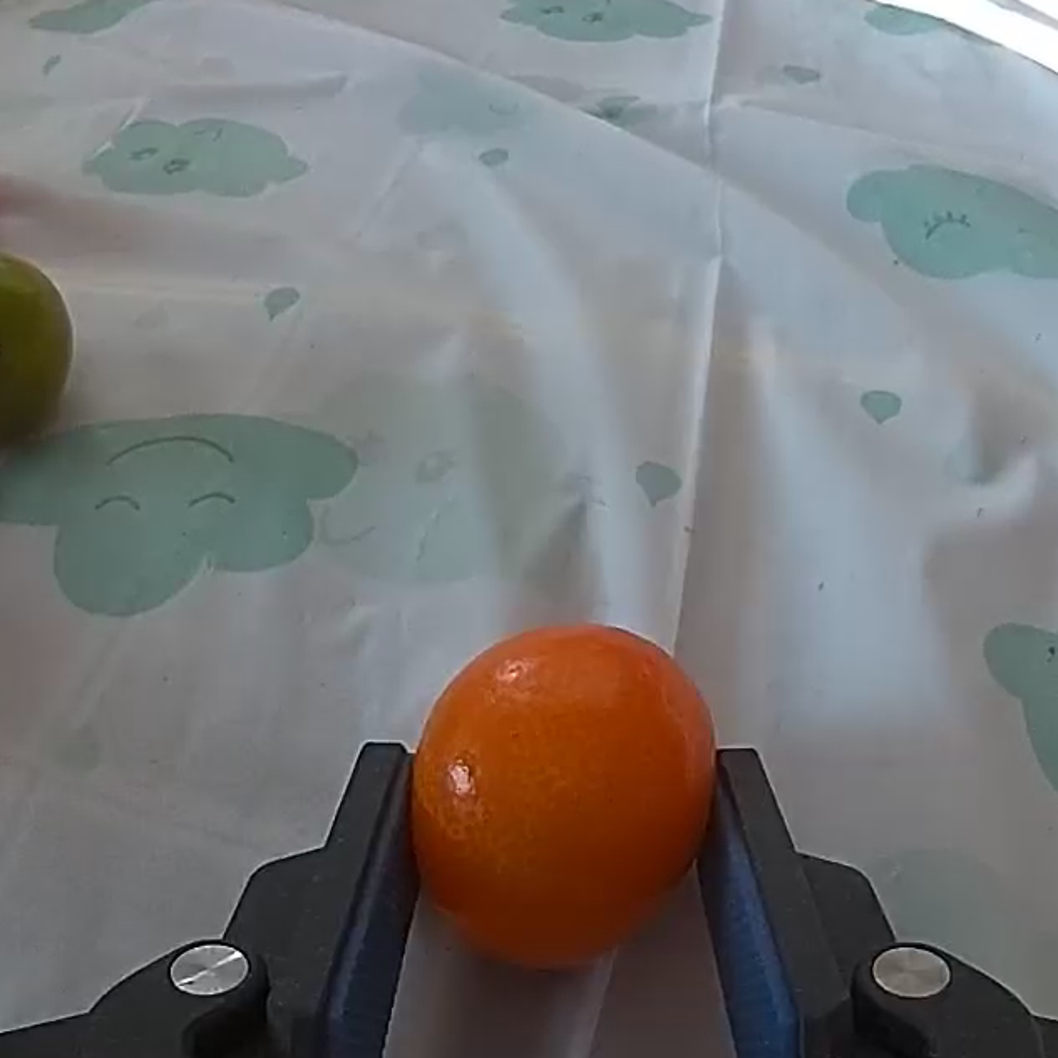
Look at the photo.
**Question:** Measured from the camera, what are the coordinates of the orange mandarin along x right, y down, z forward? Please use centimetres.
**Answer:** (0.1, 2.9, 10.2)

